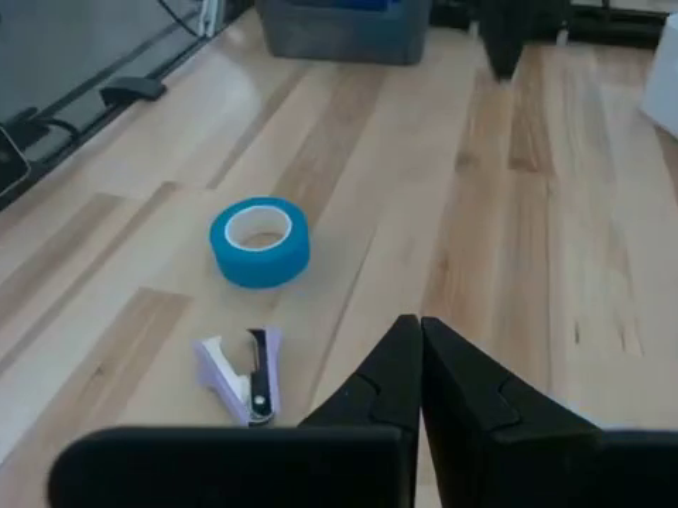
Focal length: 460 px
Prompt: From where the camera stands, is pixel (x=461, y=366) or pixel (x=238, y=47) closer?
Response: pixel (x=461, y=366)

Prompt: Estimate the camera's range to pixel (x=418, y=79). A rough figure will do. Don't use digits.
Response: forty-eight centimetres

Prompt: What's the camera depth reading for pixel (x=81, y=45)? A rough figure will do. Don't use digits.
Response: fifty-two centimetres

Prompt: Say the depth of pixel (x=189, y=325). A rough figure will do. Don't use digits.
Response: twenty-eight centimetres

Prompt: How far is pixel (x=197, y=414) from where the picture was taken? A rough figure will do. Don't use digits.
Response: twenty-four centimetres

